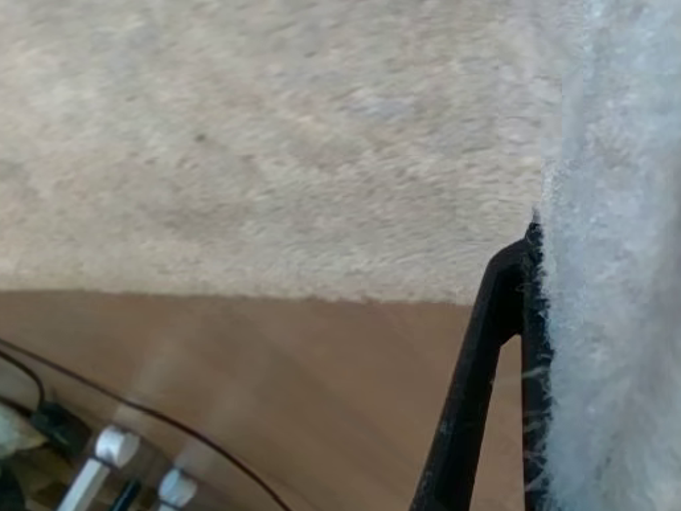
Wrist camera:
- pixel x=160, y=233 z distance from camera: 47.4 cm
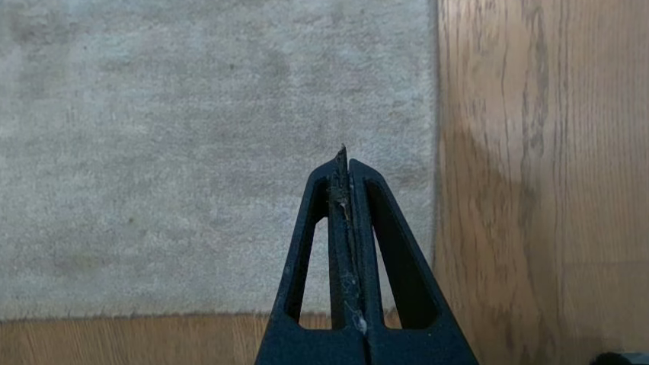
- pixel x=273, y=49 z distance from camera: 53.9 cm
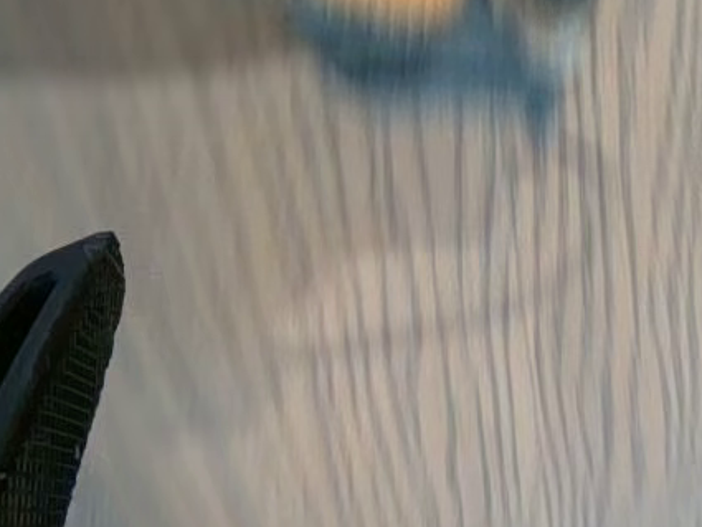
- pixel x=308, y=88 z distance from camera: 24.5 cm
